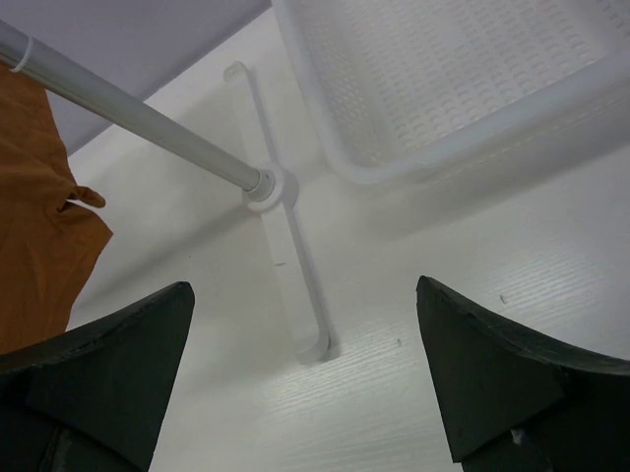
Which sits in front relative to the camera, the spot at pixel (x=406, y=318) or the spot at pixel (x=139, y=61)? The spot at pixel (x=406, y=318).
Which would the camera see as farther away: the spot at pixel (x=459, y=308) or the spot at pixel (x=36, y=152)? Probably the spot at pixel (x=36, y=152).
I'd like the distance from the camera to the spot at pixel (x=46, y=165). Looks like 346 millimeters.
What's the range from the camera to the spot at pixel (x=305, y=214)? 411 millimeters or so.
